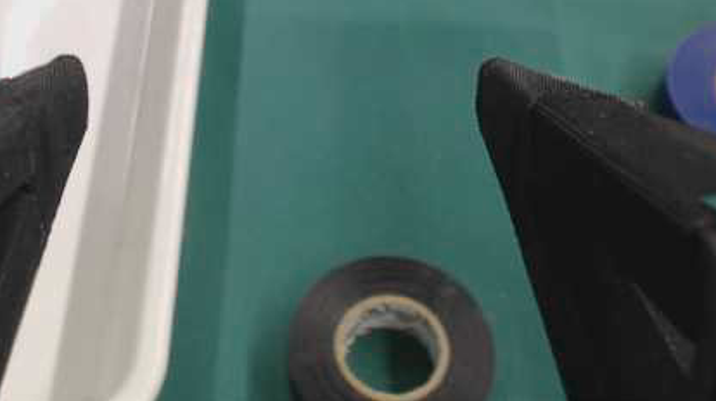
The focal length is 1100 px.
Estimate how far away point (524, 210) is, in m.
0.14
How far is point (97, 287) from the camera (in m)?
0.39
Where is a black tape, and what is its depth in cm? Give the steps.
Location: (402, 294)
Endpoints: (290, 336), (489, 333)
Apparent span = sqrt((489 - 290)^2 + (336 - 333)^2) = 199 px
Actual span: about 6.6 cm
Depth = focal length * actual span / apparent span = 1100 * 6.6 / 199 = 36.5 cm
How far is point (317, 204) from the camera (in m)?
0.42
